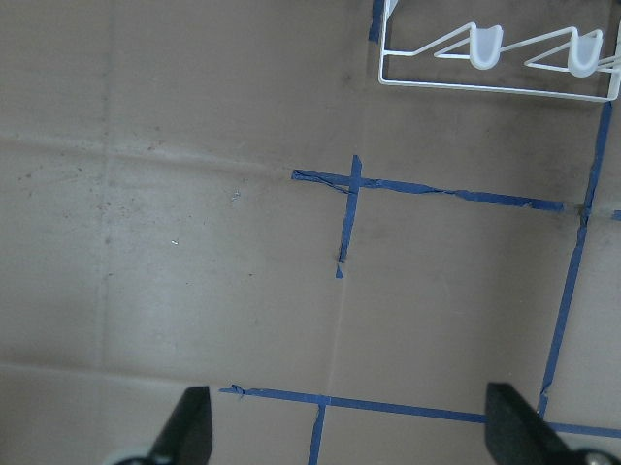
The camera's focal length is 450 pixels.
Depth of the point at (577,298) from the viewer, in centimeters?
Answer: 47.6 centimeters.
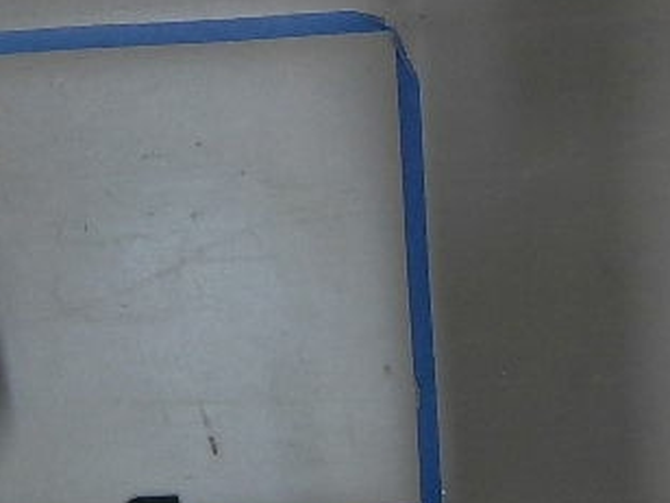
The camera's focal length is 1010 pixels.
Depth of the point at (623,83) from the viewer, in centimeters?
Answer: 44.4 centimeters.
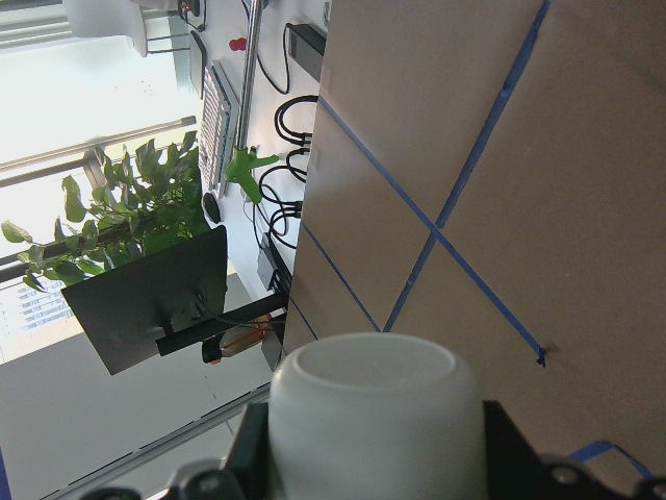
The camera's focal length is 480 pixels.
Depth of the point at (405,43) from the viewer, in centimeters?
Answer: 44.2 centimeters.
